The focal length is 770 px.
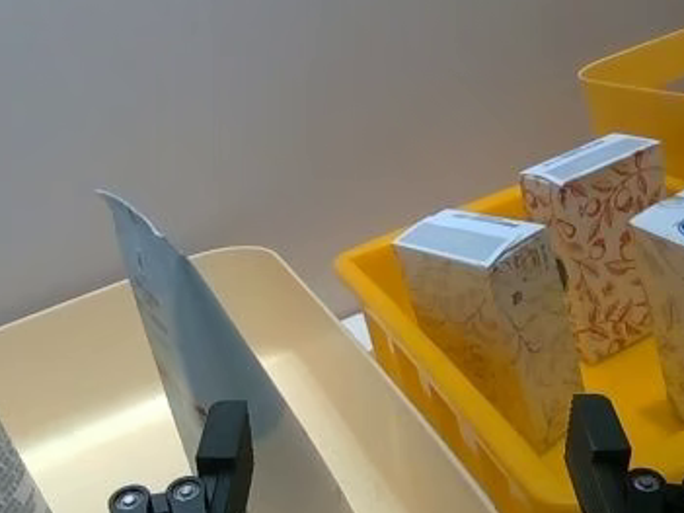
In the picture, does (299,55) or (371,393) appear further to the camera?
(299,55)

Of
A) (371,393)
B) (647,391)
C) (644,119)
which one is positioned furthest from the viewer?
(644,119)

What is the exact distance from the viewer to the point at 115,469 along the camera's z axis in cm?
42.9

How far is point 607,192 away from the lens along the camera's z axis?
0.356 m

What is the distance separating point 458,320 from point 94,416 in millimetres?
255

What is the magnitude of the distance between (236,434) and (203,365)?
3.6cm

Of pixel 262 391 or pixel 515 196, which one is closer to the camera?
pixel 262 391

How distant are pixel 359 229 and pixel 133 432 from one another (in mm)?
190

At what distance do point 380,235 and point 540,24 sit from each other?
0.576ft

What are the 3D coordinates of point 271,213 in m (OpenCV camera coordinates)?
(-0.044, -0.027, 0.490)

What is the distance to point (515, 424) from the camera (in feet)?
1.083

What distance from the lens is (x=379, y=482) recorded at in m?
0.341

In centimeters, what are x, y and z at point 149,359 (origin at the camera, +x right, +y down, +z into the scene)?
(-11.7, 6.3, 47.2)

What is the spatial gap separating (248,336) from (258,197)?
86 millimetres

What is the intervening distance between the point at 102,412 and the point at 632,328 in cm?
31.0

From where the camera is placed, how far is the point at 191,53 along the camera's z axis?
17.63 inches

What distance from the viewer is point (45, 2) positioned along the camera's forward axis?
0.419 meters

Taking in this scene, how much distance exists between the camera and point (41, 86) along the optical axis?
1.410 ft

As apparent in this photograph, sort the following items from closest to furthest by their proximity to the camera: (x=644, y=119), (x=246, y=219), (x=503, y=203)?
(x=644, y=119)
(x=503, y=203)
(x=246, y=219)

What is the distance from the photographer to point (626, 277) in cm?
37.2

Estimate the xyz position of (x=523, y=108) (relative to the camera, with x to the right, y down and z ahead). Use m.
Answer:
(0.124, -0.101, 0.520)

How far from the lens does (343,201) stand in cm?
50.2

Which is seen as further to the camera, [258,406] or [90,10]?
[90,10]
